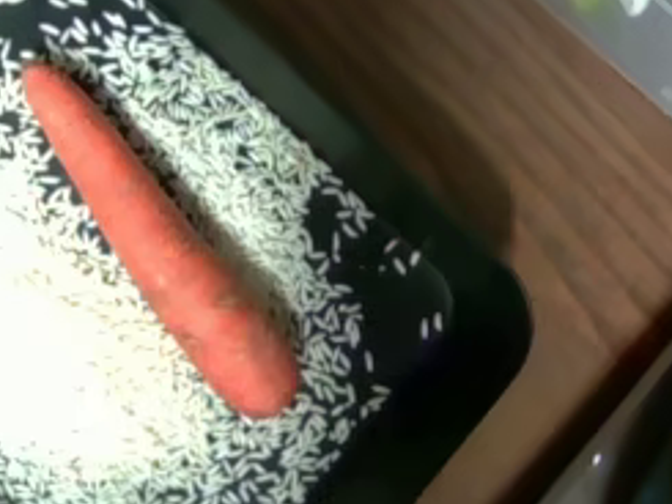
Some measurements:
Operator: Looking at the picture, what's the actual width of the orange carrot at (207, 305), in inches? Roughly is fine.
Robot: 1 in.
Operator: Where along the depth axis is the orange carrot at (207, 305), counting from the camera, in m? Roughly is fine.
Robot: 0.28 m.
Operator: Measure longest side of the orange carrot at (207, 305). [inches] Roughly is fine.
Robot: 5 in.
